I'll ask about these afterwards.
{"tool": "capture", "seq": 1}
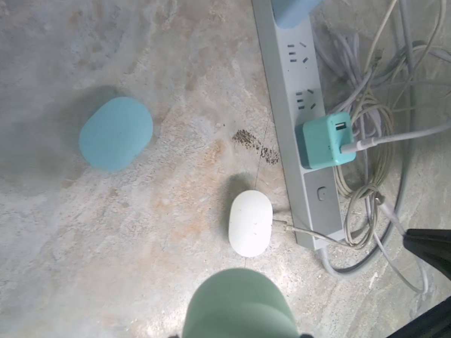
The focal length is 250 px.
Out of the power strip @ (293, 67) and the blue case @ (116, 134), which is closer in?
blue case

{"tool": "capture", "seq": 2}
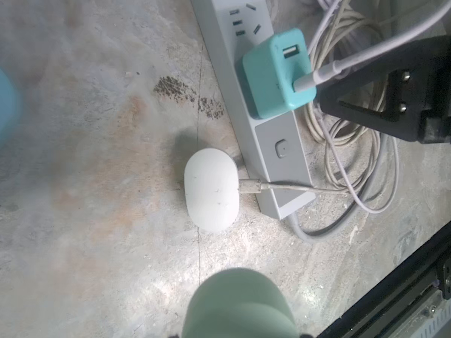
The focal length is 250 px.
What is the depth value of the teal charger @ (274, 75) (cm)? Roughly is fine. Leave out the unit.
15

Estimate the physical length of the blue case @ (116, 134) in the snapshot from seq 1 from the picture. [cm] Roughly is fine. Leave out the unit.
6

